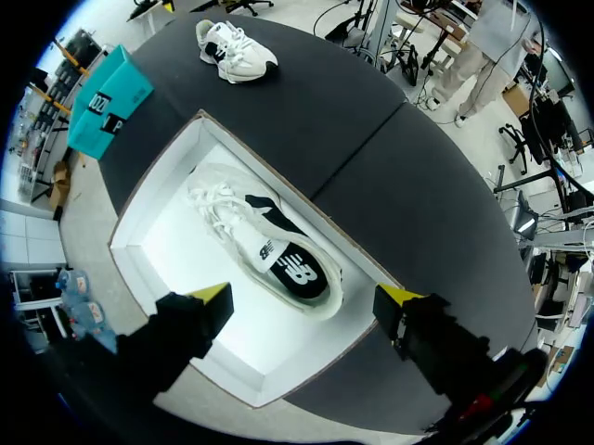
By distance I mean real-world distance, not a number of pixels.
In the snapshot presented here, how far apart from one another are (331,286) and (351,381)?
274 mm

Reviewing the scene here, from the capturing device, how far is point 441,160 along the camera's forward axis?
0.327 m

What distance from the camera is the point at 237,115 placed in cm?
33.7

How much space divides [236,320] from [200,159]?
0.979ft

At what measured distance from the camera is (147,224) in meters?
0.298

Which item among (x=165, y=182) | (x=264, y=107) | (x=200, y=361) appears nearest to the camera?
(x=200, y=361)

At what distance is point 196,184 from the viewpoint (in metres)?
0.251

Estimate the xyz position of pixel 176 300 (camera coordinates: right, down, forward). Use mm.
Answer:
(-52, 34, 64)

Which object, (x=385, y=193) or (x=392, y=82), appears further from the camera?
(x=392, y=82)

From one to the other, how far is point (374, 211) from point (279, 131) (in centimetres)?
22.2

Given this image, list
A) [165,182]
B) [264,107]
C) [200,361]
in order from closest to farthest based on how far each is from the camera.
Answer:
1. [200,361]
2. [165,182]
3. [264,107]

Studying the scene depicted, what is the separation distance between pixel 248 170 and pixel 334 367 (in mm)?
401

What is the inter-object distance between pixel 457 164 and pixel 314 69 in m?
0.390

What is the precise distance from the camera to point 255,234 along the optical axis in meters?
0.230

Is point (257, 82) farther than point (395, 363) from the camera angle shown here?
Yes

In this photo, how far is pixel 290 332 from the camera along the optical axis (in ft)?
0.960

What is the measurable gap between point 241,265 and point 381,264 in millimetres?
229

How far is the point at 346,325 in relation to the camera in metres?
0.245

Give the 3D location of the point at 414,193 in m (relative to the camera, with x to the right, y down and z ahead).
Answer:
(0.212, -0.047, 0.320)

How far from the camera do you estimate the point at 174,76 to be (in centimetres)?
35.8

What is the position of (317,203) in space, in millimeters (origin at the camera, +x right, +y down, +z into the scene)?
(28, -25, 319)

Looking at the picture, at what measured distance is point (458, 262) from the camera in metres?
0.306
